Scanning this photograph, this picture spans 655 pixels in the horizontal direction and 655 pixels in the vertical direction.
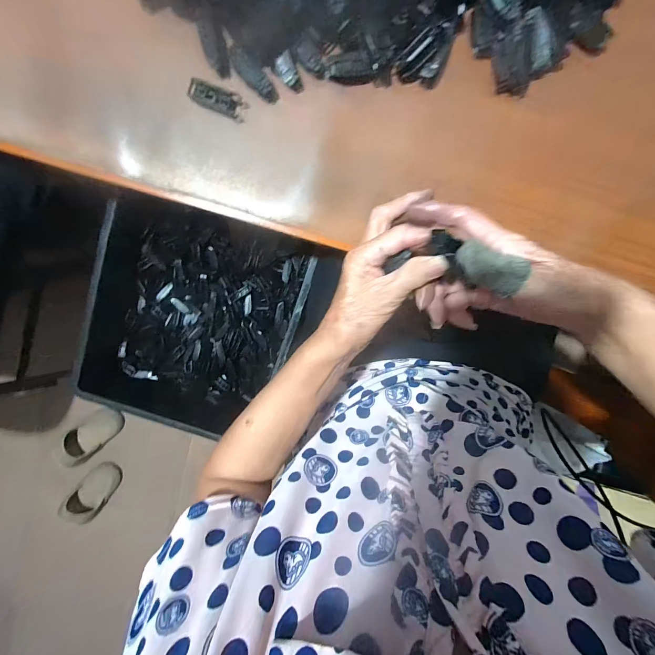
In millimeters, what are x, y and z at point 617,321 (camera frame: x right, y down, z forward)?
(211, -4, 221)

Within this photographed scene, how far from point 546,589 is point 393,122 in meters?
0.395

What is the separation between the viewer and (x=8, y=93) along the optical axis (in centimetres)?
29.5

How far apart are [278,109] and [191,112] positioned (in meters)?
0.087

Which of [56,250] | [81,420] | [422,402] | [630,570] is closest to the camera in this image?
[630,570]

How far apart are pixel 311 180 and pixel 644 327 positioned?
305mm

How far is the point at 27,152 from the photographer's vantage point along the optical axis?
0.315 m

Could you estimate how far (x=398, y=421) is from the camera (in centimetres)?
33.0

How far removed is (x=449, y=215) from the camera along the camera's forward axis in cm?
22.9

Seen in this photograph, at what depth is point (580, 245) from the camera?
33.0 cm

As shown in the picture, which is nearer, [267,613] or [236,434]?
[267,613]

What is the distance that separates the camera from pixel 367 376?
42.9 centimetres

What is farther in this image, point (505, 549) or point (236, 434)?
point (236, 434)

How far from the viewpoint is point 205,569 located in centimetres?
22.4

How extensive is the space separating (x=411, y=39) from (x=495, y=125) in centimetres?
11.5

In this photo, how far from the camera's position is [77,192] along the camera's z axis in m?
0.809

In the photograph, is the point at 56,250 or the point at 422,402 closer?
the point at 422,402

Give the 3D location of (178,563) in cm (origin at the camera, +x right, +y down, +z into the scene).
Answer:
(-11.3, 17.8, 23.0)

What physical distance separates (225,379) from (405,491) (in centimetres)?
68.2

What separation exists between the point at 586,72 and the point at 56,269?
109.6cm

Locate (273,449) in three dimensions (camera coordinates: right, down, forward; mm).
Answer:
(-56, 125, 312)

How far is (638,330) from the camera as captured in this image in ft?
0.724

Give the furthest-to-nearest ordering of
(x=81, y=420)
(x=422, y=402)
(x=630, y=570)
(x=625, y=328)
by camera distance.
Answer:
(x=81, y=420), (x=422, y=402), (x=625, y=328), (x=630, y=570)
